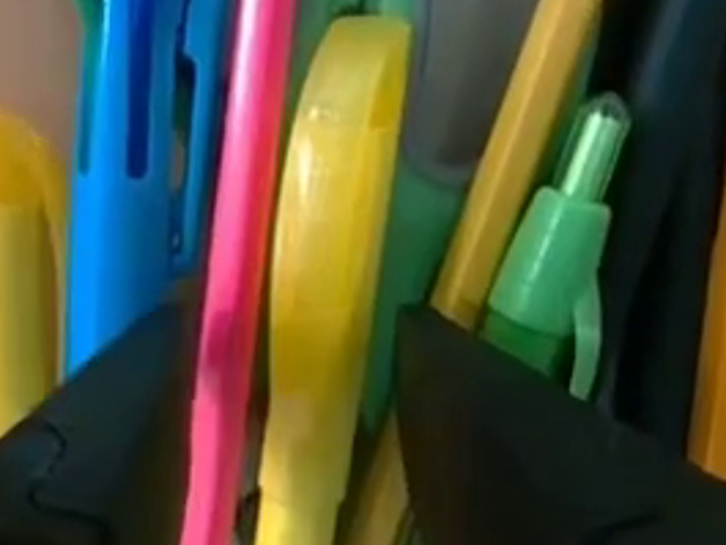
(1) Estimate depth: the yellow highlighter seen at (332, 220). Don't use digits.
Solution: ten centimetres
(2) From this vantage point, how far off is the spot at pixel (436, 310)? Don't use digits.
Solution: eleven centimetres
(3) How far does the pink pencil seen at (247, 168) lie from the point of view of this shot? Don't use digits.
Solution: ten centimetres
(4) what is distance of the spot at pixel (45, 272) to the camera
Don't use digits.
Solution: eleven centimetres
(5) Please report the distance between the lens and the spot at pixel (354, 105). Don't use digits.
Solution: ten centimetres
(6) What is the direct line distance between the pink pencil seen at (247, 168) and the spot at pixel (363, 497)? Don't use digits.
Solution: four centimetres
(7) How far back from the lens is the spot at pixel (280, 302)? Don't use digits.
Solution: ten centimetres
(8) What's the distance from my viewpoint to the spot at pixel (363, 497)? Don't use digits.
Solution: eleven centimetres
